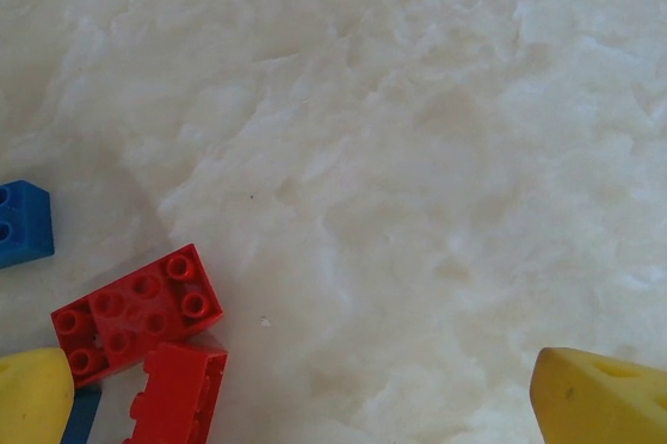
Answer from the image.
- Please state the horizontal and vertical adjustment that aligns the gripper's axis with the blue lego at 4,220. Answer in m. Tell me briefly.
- Go 0.126 metres left and 0.024 metres down.
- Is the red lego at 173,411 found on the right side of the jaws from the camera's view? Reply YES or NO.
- NO.
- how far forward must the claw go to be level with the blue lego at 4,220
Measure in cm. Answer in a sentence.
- Depth-wise, along the approach, the blue lego at 4,220 lies in front of the fingers by 10.6 centimetres.
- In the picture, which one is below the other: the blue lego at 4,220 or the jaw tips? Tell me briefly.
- The jaw tips appear below the blue lego at 4,220 in the picture.
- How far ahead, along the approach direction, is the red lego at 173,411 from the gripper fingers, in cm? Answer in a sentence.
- For the fingertips to be even with the red lego at 173,411, the arm must advance 4.3 centimetres.
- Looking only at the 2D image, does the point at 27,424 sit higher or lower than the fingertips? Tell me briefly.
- The point at 27,424 is lower in the 2D image.
